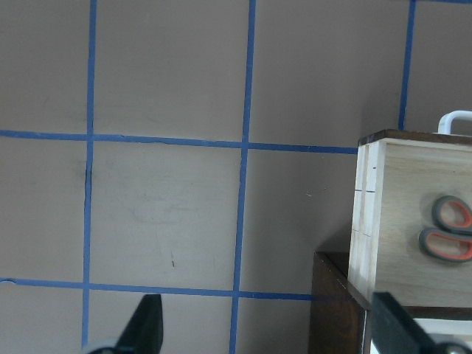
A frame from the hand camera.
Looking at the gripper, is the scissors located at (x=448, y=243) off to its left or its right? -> The scissors located at (x=448, y=243)? right.
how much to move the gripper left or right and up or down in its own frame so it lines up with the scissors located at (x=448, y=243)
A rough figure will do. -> Aligning the claw with the scissors located at (x=448, y=243) in the gripper's own frame takes 0.25 m to the right and 0.05 m down.
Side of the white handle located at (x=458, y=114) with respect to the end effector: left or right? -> Right for the white handle located at (x=458, y=114).
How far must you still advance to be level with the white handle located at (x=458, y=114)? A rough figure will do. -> Approximately 0.24 m.
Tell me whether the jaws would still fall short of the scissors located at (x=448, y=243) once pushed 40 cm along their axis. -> no
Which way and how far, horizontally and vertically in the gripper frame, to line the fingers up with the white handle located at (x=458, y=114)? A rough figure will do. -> Move 0.24 m to the right and 0.11 m up.
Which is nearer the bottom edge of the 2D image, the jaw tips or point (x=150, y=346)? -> Point (x=150, y=346) is closer to the bottom edge than the jaw tips.
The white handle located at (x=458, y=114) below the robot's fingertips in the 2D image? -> No.
